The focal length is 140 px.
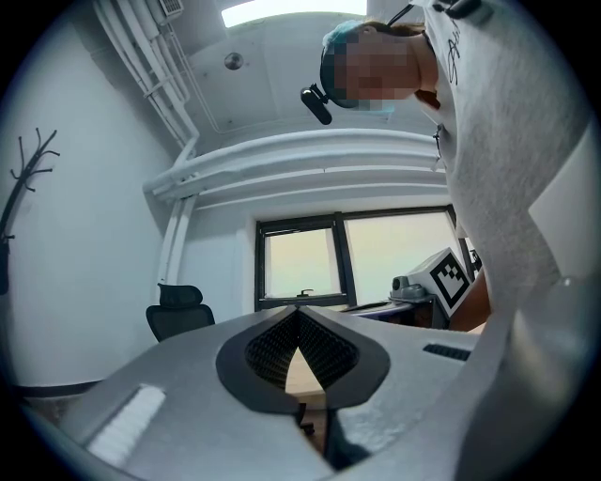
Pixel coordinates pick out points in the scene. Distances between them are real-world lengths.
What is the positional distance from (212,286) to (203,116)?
2.271 m

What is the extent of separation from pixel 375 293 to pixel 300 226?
3.418 ft

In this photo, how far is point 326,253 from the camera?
4.849 feet

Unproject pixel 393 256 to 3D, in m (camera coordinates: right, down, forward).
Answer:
(1.030, 0.240, 1.365)

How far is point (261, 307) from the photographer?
1284 millimetres

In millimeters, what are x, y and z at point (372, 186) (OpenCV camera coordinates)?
(758, -499, 1330)

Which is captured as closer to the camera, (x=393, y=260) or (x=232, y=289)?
(x=232, y=289)

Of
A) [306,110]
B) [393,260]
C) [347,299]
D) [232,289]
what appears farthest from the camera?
[306,110]

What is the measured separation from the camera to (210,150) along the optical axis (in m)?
1.730

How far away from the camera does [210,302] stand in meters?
1.078

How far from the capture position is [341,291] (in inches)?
50.56

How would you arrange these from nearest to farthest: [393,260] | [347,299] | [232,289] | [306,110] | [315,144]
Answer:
[315,144]
[232,289]
[347,299]
[393,260]
[306,110]

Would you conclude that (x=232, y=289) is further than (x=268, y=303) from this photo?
No

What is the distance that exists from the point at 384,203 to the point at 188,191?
2072mm

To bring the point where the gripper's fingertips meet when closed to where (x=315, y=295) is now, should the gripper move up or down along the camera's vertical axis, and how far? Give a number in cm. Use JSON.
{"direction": "down", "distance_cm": 54.2}

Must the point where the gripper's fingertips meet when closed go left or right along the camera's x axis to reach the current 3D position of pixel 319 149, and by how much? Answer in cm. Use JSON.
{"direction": "right", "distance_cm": 17.1}

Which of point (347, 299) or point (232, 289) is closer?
point (232, 289)

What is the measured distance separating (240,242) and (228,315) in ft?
2.105

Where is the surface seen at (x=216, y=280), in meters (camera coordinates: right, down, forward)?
(-0.742, 0.413, 1.153)

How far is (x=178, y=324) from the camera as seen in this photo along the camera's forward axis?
0.582 meters

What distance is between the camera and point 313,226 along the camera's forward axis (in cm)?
153.3

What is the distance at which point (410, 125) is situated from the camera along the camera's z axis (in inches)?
63.24

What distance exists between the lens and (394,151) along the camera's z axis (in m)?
1.032

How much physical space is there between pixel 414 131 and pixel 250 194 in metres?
2.599

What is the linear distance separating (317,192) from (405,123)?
2.062 meters

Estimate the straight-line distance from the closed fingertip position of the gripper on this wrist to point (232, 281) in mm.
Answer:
1223

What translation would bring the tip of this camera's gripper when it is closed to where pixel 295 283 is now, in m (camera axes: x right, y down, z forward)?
(-0.042, 0.440, 1.295)
